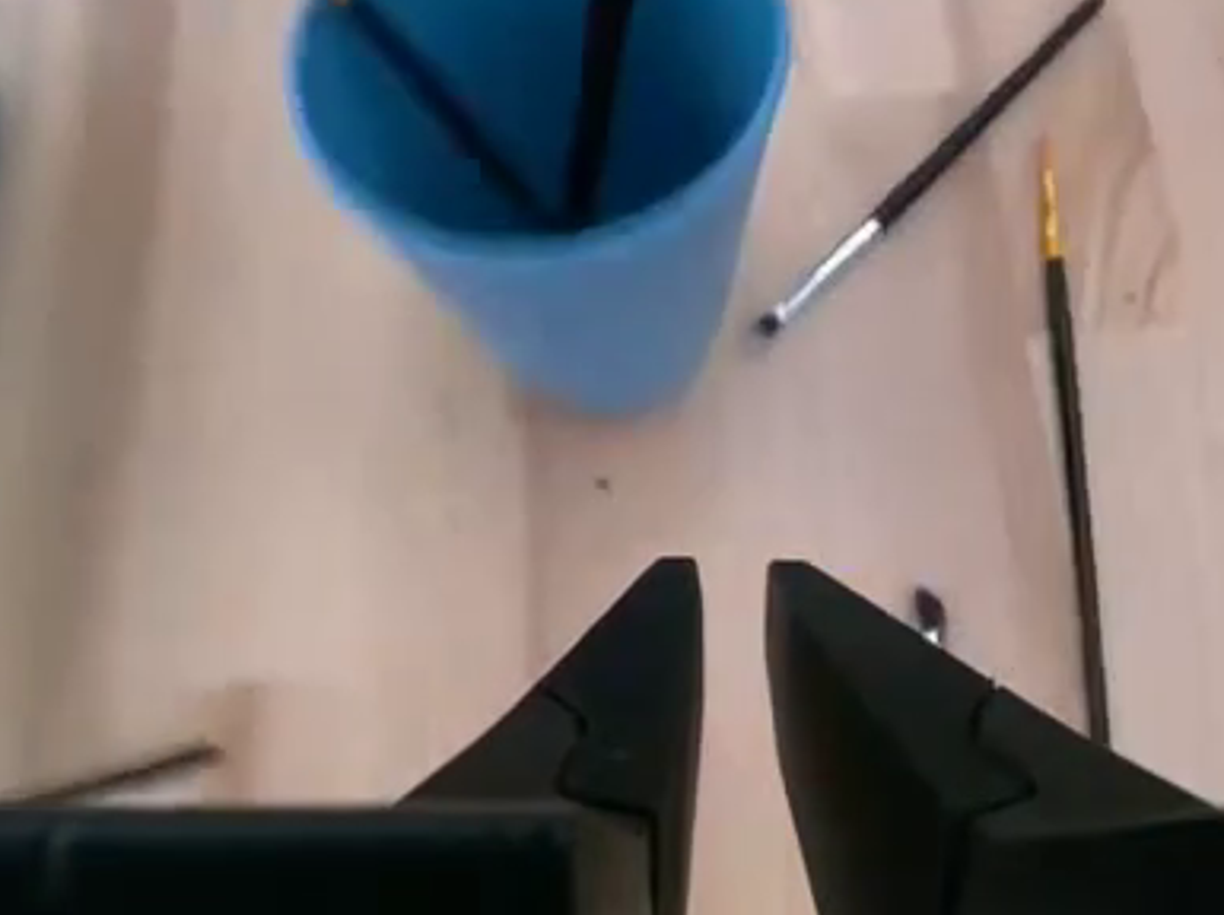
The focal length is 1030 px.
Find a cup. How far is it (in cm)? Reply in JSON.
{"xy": [538, 125], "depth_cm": 24.8}
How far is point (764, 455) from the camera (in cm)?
27.6
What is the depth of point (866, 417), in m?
0.277
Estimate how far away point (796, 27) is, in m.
0.315
